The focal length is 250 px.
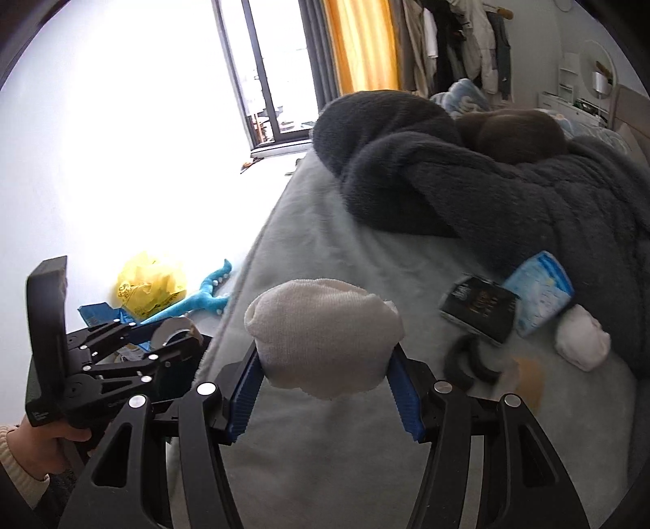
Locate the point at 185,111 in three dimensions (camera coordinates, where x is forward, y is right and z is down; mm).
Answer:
(1149, -879, -1031)

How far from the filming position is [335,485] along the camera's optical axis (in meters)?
0.120

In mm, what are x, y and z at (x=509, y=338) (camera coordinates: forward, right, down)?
(182, 175, 60)

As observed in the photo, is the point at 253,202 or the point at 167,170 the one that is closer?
the point at 167,170

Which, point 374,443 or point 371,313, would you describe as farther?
point 374,443

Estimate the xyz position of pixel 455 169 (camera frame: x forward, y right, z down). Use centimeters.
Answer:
(21.2, 13.4, -10.7)

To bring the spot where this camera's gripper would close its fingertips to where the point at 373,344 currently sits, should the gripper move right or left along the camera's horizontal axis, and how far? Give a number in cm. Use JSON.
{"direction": "right", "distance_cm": 1.8}

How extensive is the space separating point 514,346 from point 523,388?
0.084 m

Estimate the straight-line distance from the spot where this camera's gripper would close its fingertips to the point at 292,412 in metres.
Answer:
0.077

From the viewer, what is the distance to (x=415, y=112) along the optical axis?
277mm

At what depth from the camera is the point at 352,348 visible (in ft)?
0.299

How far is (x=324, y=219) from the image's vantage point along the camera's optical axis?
344mm

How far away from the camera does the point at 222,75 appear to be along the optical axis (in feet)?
4.703

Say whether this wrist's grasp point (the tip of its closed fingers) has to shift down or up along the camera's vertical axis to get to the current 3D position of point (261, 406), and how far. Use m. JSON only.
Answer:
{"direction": "down", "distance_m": 0.066}

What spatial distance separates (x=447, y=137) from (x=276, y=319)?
1.147ft

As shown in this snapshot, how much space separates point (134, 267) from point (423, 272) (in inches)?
42.82

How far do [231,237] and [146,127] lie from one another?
796 mm

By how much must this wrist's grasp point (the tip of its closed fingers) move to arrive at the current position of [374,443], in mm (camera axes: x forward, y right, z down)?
(10, 33, 78)

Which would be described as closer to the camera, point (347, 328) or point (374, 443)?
point (347, 328)

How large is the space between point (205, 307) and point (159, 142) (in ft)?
3.199

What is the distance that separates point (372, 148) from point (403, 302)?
172 millimetres

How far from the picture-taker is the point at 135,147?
84.3cm

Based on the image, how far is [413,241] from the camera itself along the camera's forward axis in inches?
11.93

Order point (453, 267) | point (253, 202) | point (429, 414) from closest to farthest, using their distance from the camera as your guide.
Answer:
point (429, 414)
point (453, 267)
point (253, 202)

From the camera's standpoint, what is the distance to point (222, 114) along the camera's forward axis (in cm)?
156.1

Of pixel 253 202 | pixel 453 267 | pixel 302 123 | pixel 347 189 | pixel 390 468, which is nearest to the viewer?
pixel 390 468

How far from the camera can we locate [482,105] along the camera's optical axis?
39.7 cm
